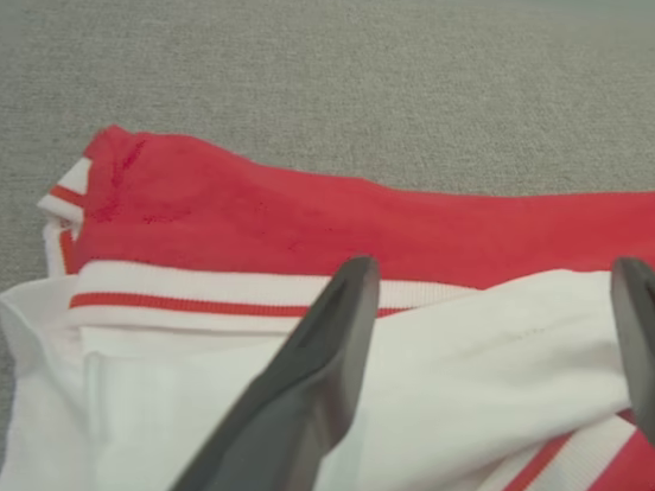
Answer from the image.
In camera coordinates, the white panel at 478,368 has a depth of 137 mm.
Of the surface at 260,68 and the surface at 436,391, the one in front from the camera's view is the surface at 436,391.
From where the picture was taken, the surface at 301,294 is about 161 mm away.
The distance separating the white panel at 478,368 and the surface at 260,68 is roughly 184 mm.
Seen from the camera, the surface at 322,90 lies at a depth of 260 mm.
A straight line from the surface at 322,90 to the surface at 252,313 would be 135 mm long.
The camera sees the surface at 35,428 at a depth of 142 mm.
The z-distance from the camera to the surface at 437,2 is 360 mm.
